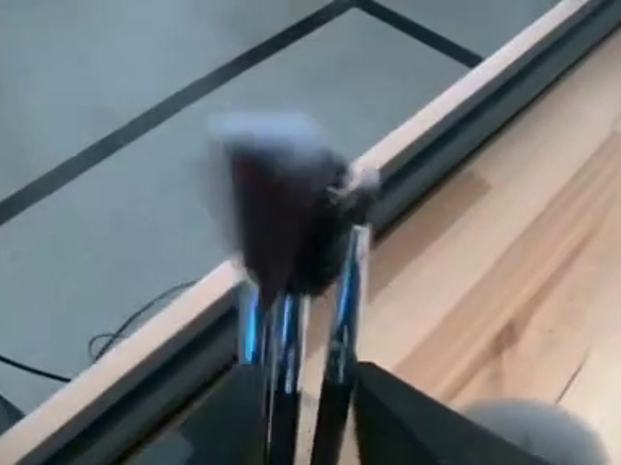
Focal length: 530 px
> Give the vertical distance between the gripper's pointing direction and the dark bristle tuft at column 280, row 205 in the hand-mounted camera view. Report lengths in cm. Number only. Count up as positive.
4.0
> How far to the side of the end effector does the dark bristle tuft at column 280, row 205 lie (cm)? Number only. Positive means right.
-0.7
